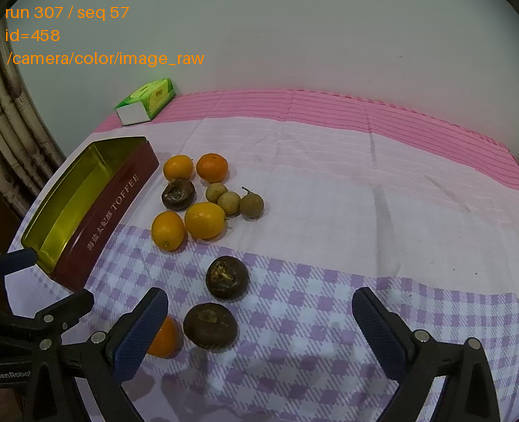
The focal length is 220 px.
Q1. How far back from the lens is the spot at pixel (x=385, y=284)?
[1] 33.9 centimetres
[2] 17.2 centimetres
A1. [2]

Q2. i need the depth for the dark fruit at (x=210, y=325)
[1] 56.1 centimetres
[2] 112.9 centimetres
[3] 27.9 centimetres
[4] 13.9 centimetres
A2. [4]

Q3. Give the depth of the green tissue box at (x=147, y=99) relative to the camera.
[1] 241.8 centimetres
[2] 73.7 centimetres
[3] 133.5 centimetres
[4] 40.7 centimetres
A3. [4]

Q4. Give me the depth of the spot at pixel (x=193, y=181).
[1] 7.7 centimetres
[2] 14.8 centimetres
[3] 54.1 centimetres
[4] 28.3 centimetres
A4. [4]

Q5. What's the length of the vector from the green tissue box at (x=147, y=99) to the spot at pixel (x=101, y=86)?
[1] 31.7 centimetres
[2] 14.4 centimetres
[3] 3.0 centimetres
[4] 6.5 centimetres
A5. [1]

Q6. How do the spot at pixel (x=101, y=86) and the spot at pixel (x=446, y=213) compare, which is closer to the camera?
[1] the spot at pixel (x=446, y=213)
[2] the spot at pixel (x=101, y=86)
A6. [1]

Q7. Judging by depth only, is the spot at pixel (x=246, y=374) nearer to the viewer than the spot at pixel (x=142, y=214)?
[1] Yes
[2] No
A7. [1]

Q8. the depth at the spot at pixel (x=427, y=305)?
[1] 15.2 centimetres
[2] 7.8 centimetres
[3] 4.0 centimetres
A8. [1]

